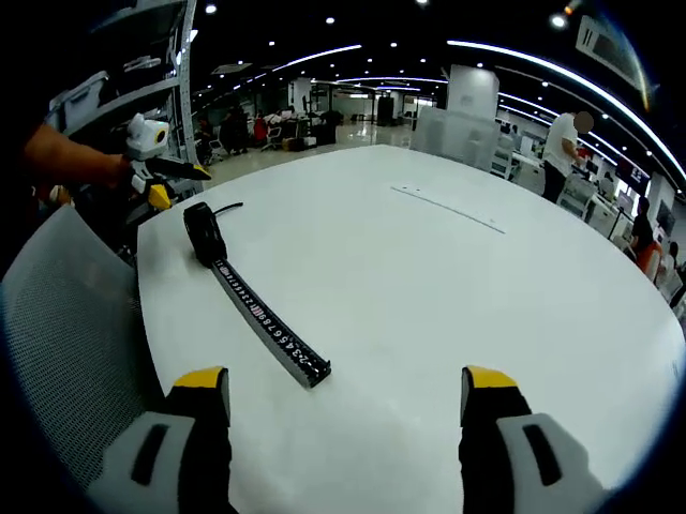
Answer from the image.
**Tell me the distance from the camera to the point at [364, 310]. Answer in a sentence.**
It's roughly 247mm from the lens.

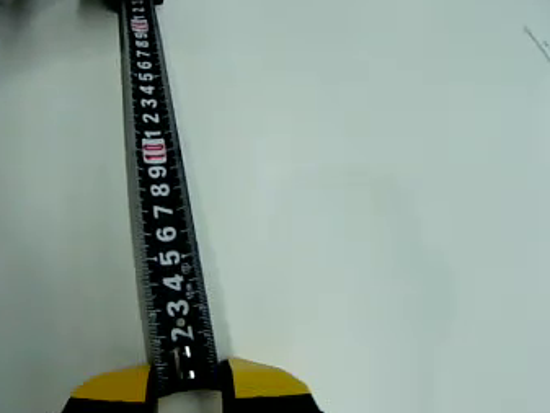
**Tell me the distance from the camera to the point at [353, 115]. Answer in a sentence.**
It's roughly 188mm from the lens.

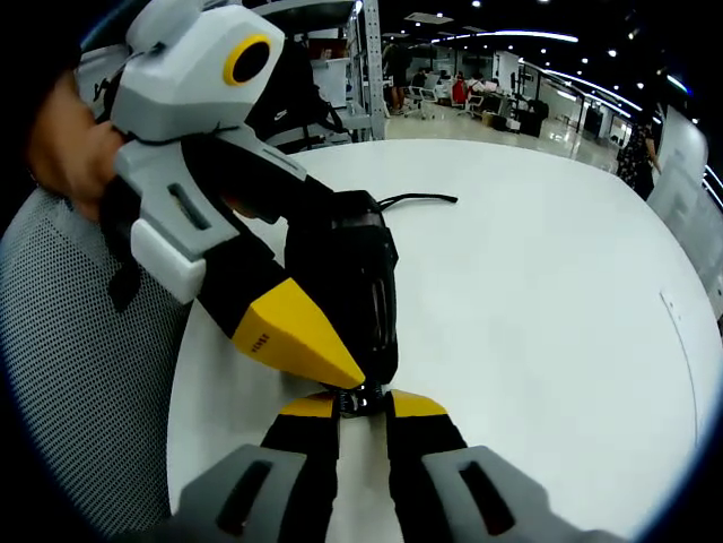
**Tell me the distance from the camera to the point at [402, 200]. Answer in a sentence.**
It's roughly 254mm from the lens.

